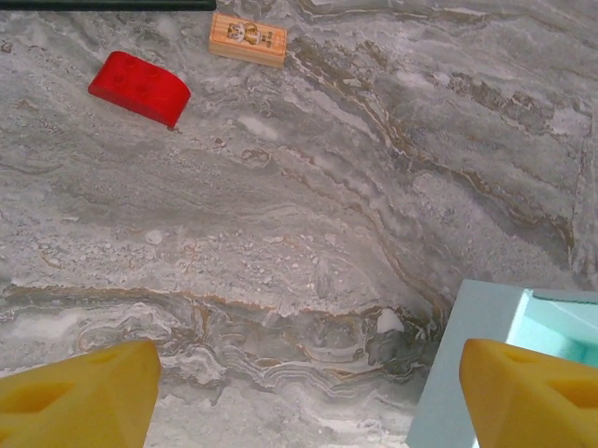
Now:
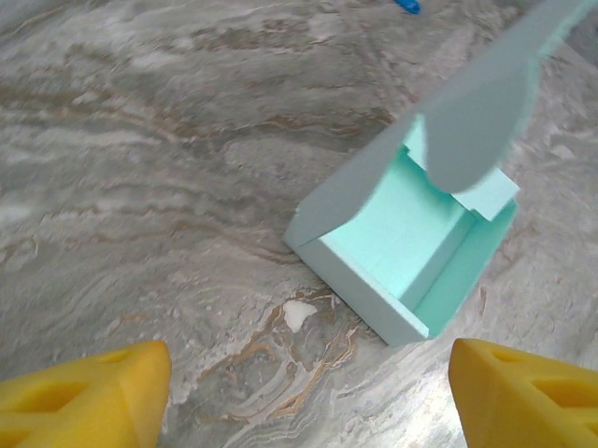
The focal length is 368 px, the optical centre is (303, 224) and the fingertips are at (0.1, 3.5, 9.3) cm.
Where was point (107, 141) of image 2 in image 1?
[346, 119]
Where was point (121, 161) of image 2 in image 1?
[346, 138]
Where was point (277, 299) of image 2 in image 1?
[382, 301]
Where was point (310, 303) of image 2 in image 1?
[402, 322]
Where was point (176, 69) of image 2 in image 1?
[423, 94]
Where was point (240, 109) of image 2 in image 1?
[450, 151]
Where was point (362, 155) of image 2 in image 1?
[522, 247]
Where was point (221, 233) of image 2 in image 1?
[377, 230]
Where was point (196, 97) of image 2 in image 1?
[423, 123]
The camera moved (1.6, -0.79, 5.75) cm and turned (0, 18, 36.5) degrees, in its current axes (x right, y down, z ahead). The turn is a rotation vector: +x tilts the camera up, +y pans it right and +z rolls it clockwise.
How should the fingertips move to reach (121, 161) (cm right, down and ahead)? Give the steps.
Same point in image 1: (346, 138)
Lens distortion: small
Without the rotation = (346, 138) rotated by (0, -18, -36.5) degrees = (175, 163)
Disparity in x = 175 - 121 = 54 px
Pixels from centre = 175 - 303 = -128 px
Depth = (focal length · move right - pixels from centre · move ahead) / disparity = (368 · 1.6 - (-128) · 5.75) / 54 = (588.8 - (-736)) / 54 = 1324.8 / 54 = 24.5 cm
Right of the camera = (x - centre x) · depth / focal length = (121 - 303) · 24.5 / 368 = -12.1 cm
Down from the camera = (y - centre y) · depth / focal length = (161 - 224) · 24.5 / 368 = -4.2 cm
Offset = (right, down, depth) - fingertips = (-12.1, -4.2, 24.5) - (0.1, 3.5, 9.3) = (-12.2, -7.7, 15.2) cm
Between the fingers? no
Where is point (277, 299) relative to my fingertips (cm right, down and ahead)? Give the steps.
Same point in image 1: (382, 301)
Lens distortion: small
Without the rotation = (382, 301) rotated by (0, -18, -36.5) degrees = (302, 273)
Disparity in y = 273 - 299 = -26 px
Pixels from centre = 273 - 224 = 49 px
Depth = (focal length · move down - pixels from centre · move ahead) / disparity = (368 · (-0.79) - 49 · 5.75) / (-26) = (-290.72 - 281.75) / (-26) = -572.47 / (-26) = 22.0 cm
Right of the camera = (x - centre x) · depth / focal length = (277 - 303) · 22.0 / 368 = -1.6 cm
Down from the camera = (y - centre y) · depth / focal length = (299 - 224) · 22.0 / 368 = 4.5 cm
Offset = (right, down, depth) - fingertips = (-1.6, 4.5, 22.0) - (0.1, 3.5, 9.3) = (-1.7, 1.0, 12.7) cm
Between the fingers? no
